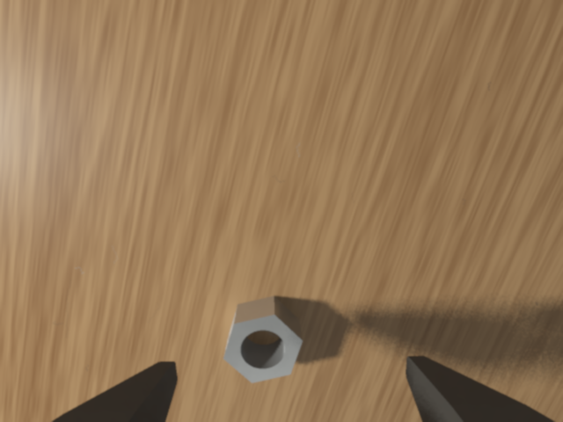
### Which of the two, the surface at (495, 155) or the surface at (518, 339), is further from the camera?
The surface at (518, 339).

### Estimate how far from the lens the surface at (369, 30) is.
About 12.6 centimeters.

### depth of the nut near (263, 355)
About 15.0 centimeters.

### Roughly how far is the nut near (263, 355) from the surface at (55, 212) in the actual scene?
About 11.7 centimeters.

